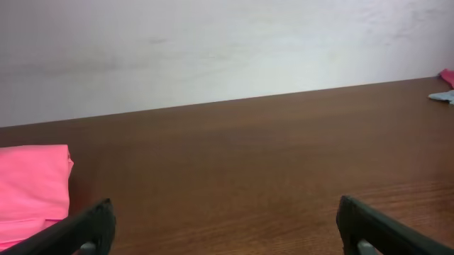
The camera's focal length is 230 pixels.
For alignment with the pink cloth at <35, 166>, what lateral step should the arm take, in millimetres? left by 271 mm
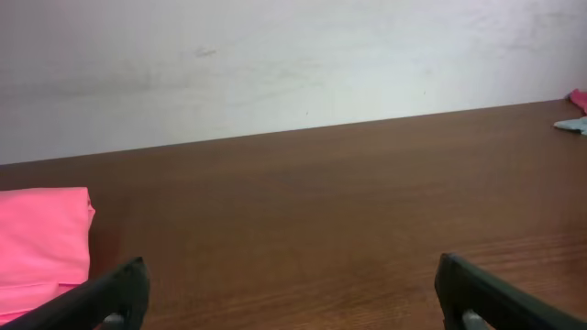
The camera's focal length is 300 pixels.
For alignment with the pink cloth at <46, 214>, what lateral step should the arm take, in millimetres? left by 271 mm
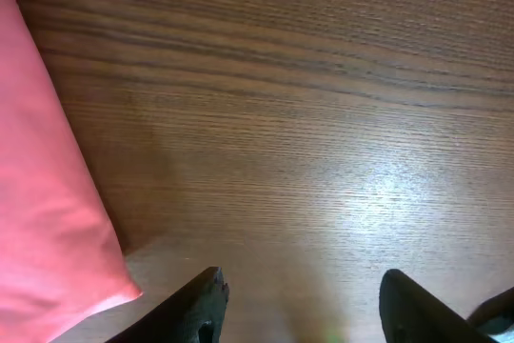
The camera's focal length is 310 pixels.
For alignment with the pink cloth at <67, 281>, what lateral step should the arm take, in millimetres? left by 124 mm
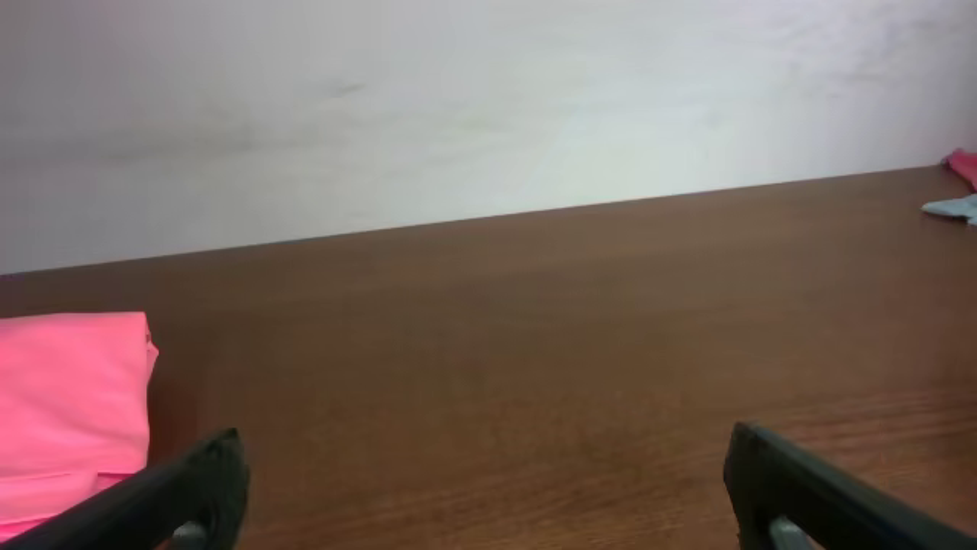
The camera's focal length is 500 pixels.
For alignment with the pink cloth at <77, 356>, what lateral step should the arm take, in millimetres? left by 271 mm
